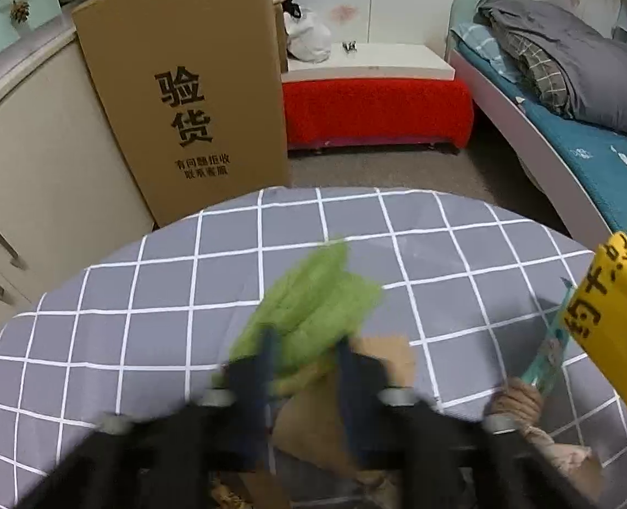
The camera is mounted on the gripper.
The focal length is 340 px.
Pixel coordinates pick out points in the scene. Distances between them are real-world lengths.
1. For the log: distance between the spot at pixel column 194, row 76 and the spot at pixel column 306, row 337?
Straight-line distance, the spot at pixel column 194, row 76 to the spot at pixel column 306, row 337: 0.751 meters.
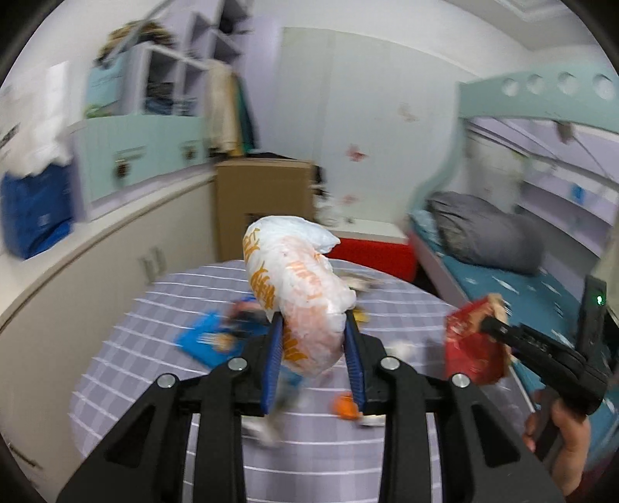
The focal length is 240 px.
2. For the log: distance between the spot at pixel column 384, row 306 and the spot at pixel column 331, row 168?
Straight-line distance, the spot at pixel column 384, row 306 to the spot at pixel column 331, row 168: 1.452 meters.
